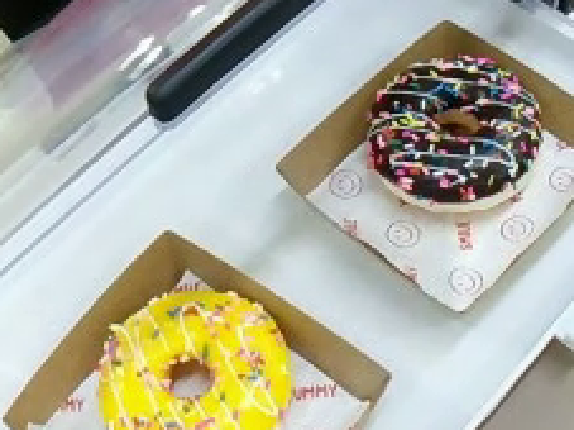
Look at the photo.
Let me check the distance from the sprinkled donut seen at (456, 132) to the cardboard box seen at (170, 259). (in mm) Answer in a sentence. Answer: The cardboard box seen at (170, 259) lies at a distance from the sprinkled donut seen at (456, 132) of about 165 mm.
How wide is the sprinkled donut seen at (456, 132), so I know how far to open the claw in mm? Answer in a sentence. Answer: A gripper closing on the sprinkled donut seen at (456, 132) needs an opening of about 92 mm.
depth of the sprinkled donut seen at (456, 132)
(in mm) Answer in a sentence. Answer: The camera is separated from the sprinkled donut seen at (456, 132) by 486 mm.
